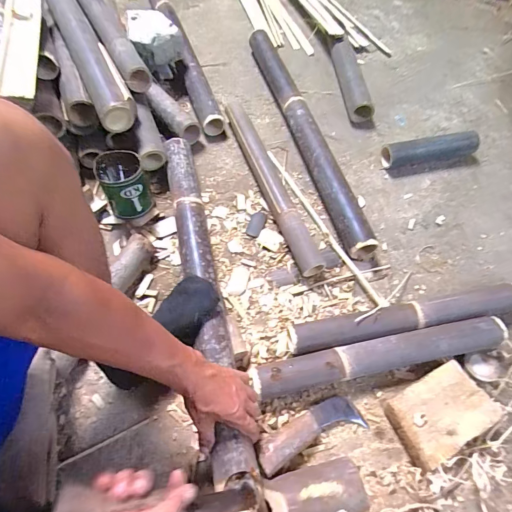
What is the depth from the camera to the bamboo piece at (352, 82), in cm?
101.1
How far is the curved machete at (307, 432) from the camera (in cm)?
57.7
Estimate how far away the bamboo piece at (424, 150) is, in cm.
87.3
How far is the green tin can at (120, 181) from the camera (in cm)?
78.4
